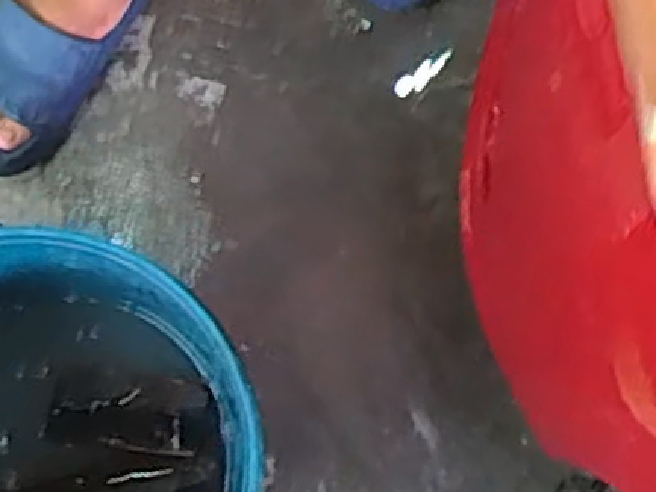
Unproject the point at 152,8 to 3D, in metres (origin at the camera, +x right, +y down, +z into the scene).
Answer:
(-0.182, -0.246, 1.047)

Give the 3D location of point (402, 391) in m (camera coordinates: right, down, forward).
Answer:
(0.073, 0.143, 1.019)

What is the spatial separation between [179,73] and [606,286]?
1.809ft

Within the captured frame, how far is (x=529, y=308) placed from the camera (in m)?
0.672

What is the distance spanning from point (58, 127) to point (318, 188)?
0.879ft

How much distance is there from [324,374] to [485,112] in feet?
1.134

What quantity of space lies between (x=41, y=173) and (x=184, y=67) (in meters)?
0.180

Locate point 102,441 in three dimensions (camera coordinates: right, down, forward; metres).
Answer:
(-0.185, 0.160, 0.841)

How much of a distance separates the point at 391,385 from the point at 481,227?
0.349m

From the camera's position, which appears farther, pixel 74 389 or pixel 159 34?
pixel 159 34

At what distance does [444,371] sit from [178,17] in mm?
453

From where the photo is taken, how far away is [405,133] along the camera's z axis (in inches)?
41.92

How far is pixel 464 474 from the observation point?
1.003 metres

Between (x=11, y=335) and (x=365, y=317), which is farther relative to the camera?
(x=365, y=317)

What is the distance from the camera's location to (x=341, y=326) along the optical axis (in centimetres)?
102.4

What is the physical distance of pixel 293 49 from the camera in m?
1.066

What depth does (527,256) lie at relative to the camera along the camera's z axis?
0.677 meters

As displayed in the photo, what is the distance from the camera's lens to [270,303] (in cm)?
101.1

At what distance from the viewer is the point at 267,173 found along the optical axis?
1040mm

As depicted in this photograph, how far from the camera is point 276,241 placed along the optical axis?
1027 millimetres

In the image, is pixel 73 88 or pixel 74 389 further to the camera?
pixel 73 88
